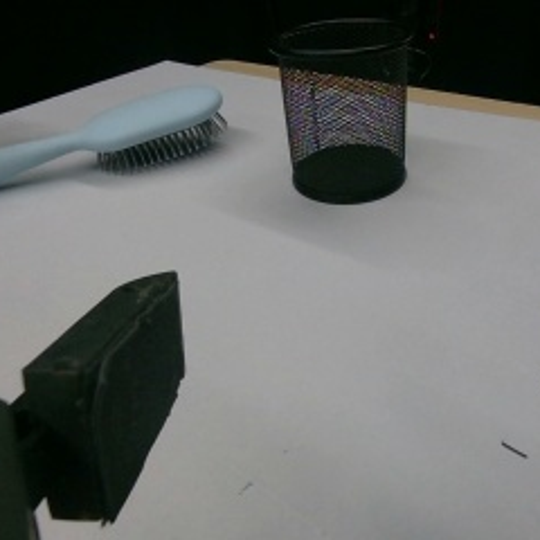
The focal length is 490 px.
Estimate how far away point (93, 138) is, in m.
0.375
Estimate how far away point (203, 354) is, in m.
0.231
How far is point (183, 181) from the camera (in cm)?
37.6
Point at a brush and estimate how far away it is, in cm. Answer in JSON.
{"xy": [91, 140], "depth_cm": 37.6}
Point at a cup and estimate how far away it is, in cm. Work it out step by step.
Pixel: (345, 106)
Endpoints: (284, 111), (406, 111)
Span in the image = 406 - 284 = 122 px
Real span ≈ 7.7 cm
Distance from the camera = focal length · real span / span in the image = 490 · 7.7 / 122 = 30.9 cm
